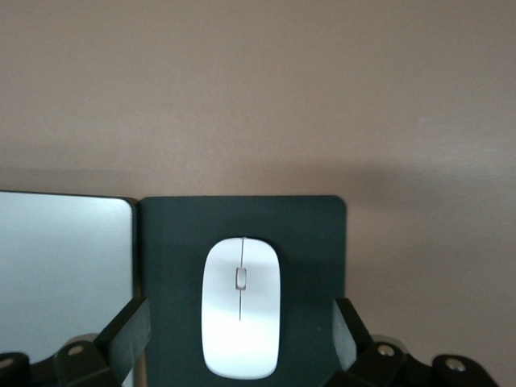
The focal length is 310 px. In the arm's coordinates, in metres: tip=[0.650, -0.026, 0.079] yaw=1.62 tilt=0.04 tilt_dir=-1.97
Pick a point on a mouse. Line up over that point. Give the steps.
Mouse: pixel (240, 307)
Where the gripper would land: (250, 273)
Gap right in the image ~ -0.008 m
Gap up in the image ~ -0.027 m
Image right, in the arm's axes = (cos(yaw), sin(yaw)) = (cos(1.62), sin(1.62)) = (-0.049, 0.999)
Image up, in the arm's axes = (-sin(yaw), cos(yaw)) = (-0.999, -0.049)
Move = gap right * image right + gap up * image up = -0.008 * (-0.049, 0.999) + (-0.027) * (-0.999, -0.049) = (0.027, -0.007) m
Goal = tip + move = (0.650, -0.026) + (0.027, -0.007) = (0.677, -0.033) m
Length of the move = sqrt(0.027**2 + (-0.007)**2) = 0.028 m
Lined up before moving (within 0.02 m)? 0.028 >= 0.02, so no
